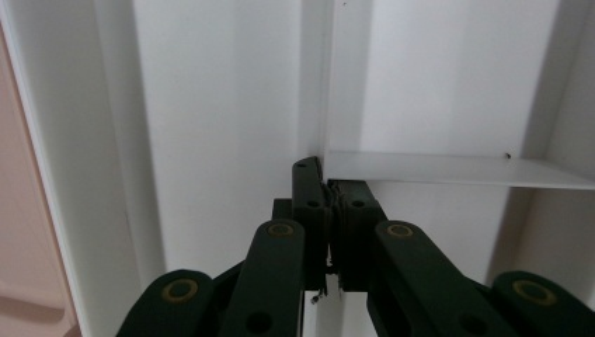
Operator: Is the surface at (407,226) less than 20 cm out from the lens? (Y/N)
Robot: Y
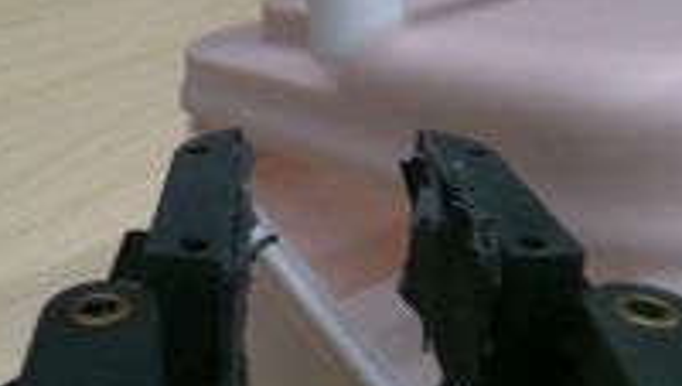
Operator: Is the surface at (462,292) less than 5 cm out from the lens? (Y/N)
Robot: N
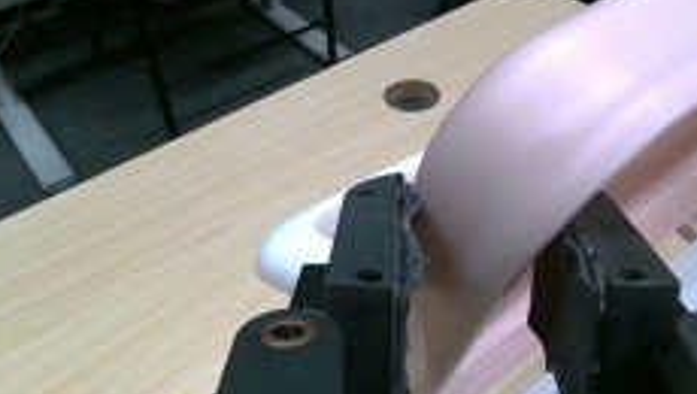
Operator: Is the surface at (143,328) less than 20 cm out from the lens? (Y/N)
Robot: N
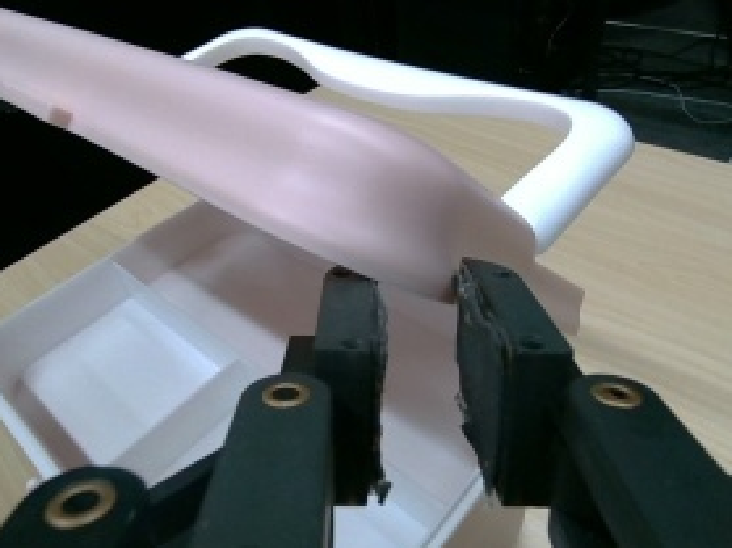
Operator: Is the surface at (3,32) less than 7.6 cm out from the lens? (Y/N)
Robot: N
